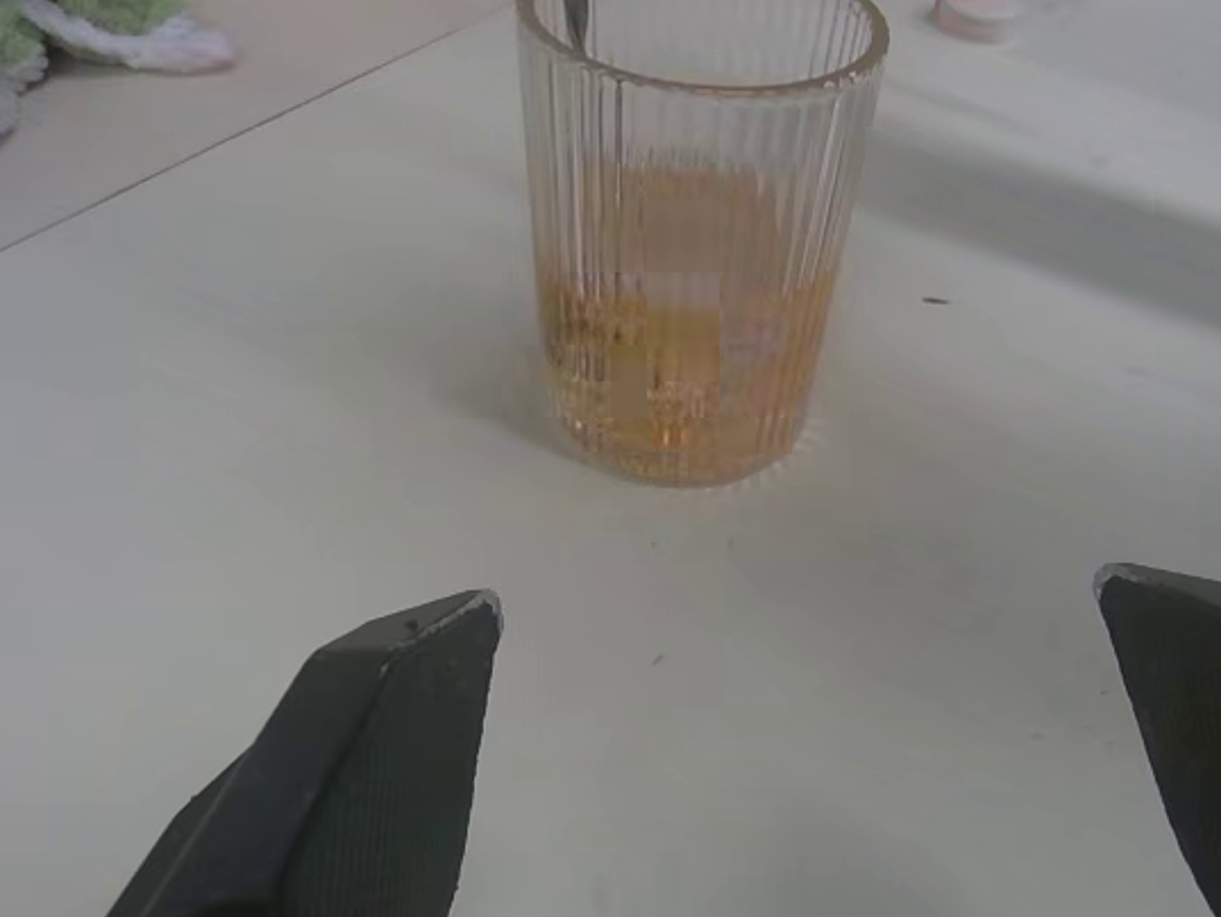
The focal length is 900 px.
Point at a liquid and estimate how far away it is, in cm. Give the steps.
Position in the image: (681, 323)
Edge pixels: (545, 326), (822, 326)
Size in the image = 822 − 545 = 277 px
Physical size ≈ 6.1 cm
Distance = focal length × physical size ÷ size in the image = 900 × 6.1 ÷ 277 = 19.8 cm
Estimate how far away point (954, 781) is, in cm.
15.5
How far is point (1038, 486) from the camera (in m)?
0.211
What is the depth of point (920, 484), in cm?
20.9
